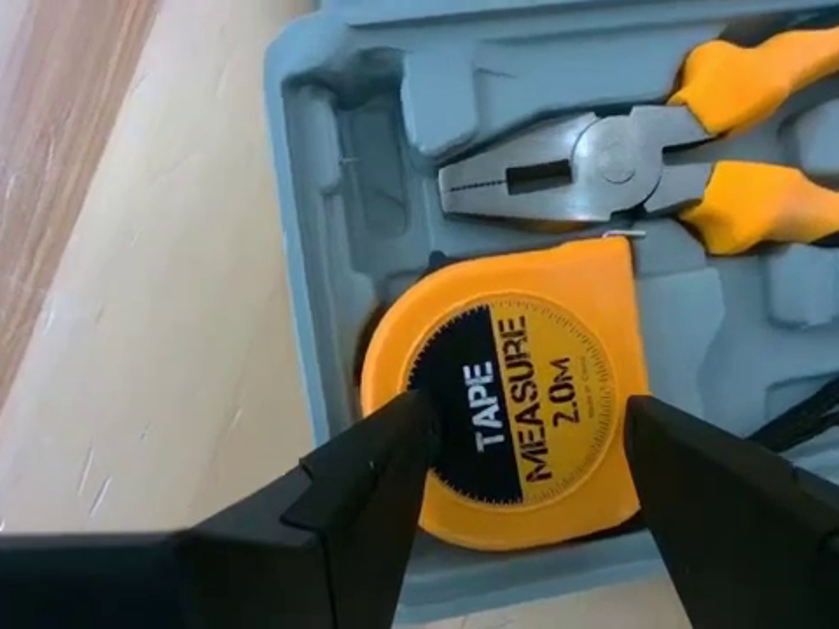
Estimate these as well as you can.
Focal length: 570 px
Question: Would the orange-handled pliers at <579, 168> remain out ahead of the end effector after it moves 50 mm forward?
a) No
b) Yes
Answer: a

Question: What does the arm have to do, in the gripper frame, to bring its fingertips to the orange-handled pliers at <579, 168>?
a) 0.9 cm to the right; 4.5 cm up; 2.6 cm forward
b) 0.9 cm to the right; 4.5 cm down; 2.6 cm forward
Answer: a

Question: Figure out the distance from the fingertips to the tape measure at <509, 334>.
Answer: 1.7 cm

